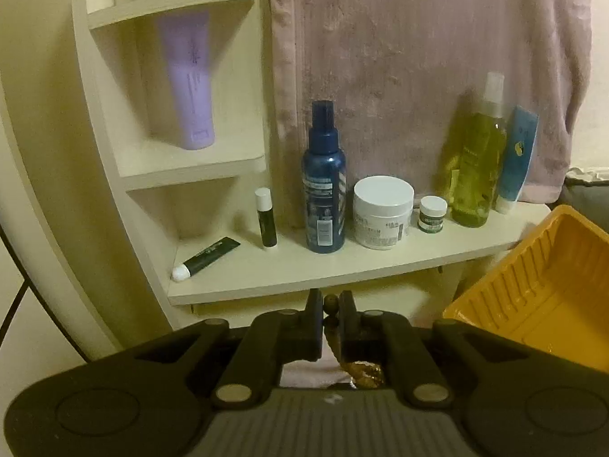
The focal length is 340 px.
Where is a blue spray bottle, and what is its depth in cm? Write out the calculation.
Location: (324, 182)
Edges: (302, 177), (345, 176)
Apparent size = sqrt((345 - 302)^2 + (177 - 176)^2) = 43 px
Physical size ≈ 3.9 cm
Distance = focal length * physical size / apparent size = 340 * 3.9 / 43 = 30.8 cm
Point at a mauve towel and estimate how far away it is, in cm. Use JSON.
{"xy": [423, 43], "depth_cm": 28.9}
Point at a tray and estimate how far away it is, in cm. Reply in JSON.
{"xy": [580, 290], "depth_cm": 33.9}
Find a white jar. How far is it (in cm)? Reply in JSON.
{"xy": [382, 212], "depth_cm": 32.6}
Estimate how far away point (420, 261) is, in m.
0.337
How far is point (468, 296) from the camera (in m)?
0.341
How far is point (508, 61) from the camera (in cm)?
31.6
